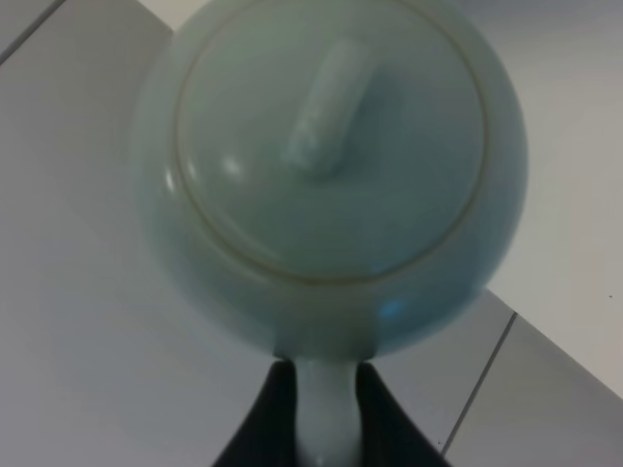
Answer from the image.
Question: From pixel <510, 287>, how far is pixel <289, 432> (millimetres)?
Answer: 245

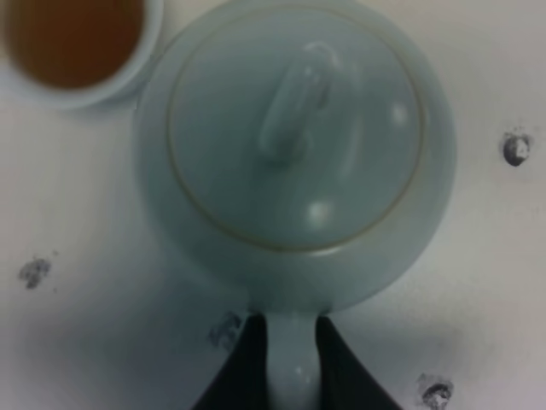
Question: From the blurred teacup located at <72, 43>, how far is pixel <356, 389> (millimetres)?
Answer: 138

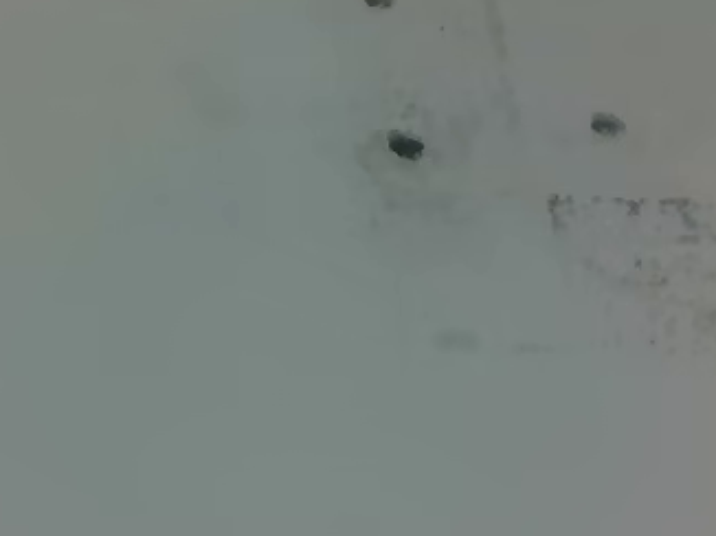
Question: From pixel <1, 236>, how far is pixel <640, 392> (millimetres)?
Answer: 192

